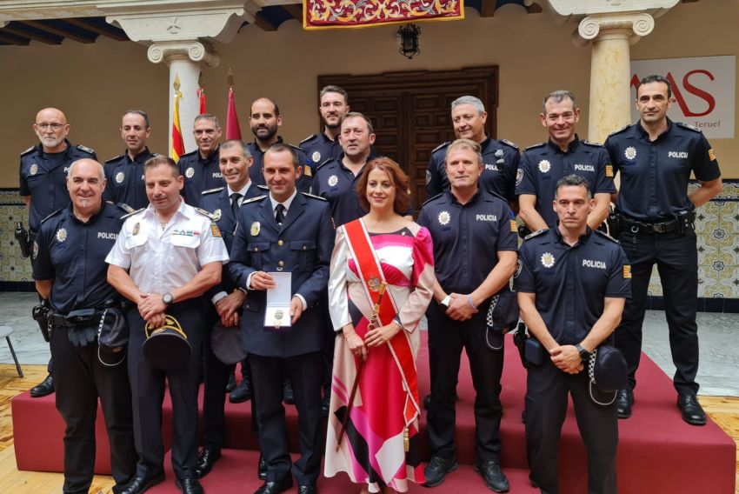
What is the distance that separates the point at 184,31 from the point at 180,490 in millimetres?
4214

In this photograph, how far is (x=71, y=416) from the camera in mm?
3037

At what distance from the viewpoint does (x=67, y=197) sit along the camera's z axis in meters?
4.23

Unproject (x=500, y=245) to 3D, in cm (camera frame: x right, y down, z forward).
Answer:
(64, -1, 294)

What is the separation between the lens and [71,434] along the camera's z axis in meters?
3.06

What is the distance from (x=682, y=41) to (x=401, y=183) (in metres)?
5.78

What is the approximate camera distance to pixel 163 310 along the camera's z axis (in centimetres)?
286

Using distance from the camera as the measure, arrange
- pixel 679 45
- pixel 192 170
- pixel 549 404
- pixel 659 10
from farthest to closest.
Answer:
1. pixel 679 45
2. pixel 659 10
3. pixel 192 170
4. pixel 549 404

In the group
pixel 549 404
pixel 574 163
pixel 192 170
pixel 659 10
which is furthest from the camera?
pixel 659 10

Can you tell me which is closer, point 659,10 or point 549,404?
point 549,404

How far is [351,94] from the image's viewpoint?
25.1ft

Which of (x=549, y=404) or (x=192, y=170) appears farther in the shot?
(x=192, y=170)

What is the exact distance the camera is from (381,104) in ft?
24.9

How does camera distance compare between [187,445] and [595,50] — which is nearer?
[187,445]

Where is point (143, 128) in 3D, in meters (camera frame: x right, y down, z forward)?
(-1.57, -0.82, 4.15)

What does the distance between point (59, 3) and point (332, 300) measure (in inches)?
192

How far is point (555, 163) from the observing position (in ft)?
11.1

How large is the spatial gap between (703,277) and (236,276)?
6.21 meters

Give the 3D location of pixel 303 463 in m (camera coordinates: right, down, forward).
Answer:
(-0.32, 1.05, 2.91)

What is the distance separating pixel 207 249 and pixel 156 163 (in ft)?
1.57

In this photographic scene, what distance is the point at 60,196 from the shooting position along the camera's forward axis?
4.21m

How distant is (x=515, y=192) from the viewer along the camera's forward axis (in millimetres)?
3482

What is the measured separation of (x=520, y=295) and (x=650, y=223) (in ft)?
3.51
